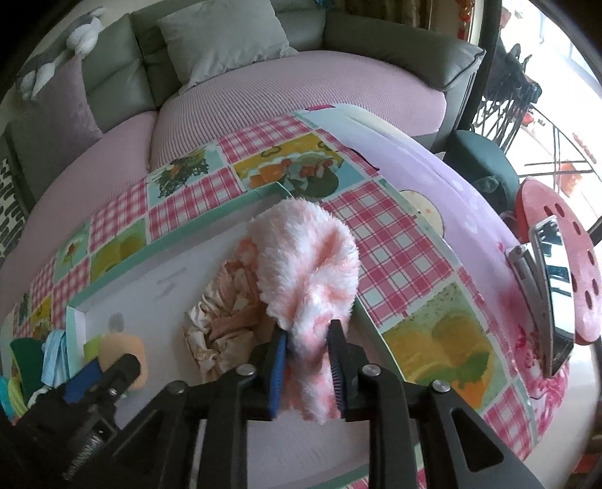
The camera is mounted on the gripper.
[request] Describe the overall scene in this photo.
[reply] A black gripper reaches over a pale tray with a green rim, where a fluffy pink-and-white item sits next to a crumpled beige one. The tray rests on a table covered with a checked, fruit-patterned tablecloth. Behind the table is a grey-green sofa with pink covers and cushions, and a bright glazed area is visible on the right.
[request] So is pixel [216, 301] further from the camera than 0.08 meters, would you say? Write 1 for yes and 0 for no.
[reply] 1
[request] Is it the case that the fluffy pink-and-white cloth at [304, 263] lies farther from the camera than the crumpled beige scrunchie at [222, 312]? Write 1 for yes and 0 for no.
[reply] 0
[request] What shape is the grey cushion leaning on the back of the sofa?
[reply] Roughly square
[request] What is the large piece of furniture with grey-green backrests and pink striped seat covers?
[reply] A sofa
